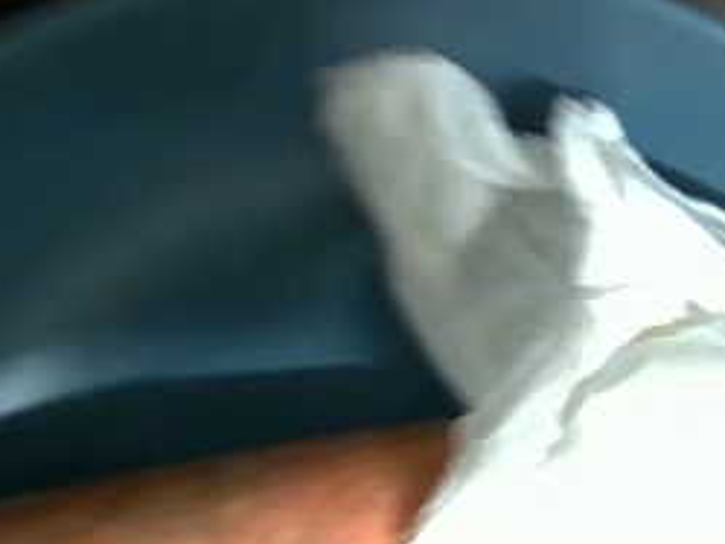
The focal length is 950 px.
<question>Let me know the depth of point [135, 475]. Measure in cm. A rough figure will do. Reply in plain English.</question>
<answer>The depth is 15 centimeters.</answer>
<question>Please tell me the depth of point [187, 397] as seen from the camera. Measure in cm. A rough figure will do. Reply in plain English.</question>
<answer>Approximately 17 centimeters.</answer>
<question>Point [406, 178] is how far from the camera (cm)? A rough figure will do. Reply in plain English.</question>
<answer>14 centimeters, roughly.</answer>
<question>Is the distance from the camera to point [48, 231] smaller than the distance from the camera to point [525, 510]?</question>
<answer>no</answer>
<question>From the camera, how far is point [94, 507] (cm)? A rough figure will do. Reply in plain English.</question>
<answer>14 centimeters, roughly.</answer>
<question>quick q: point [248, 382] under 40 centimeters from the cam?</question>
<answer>yes</answer>
